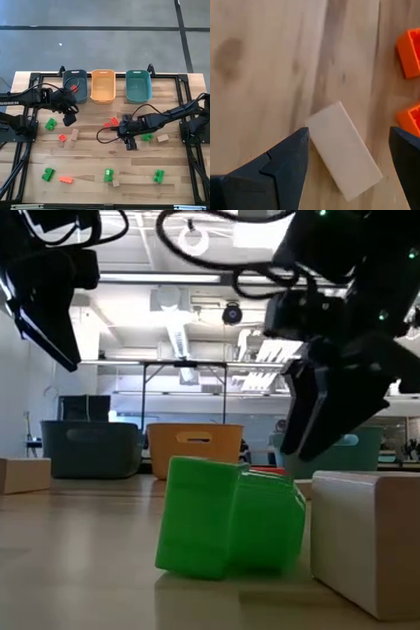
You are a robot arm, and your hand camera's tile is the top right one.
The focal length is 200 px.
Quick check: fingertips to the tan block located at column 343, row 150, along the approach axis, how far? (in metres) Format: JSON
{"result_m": 0.017}

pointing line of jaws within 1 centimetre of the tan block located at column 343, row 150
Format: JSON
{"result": false}

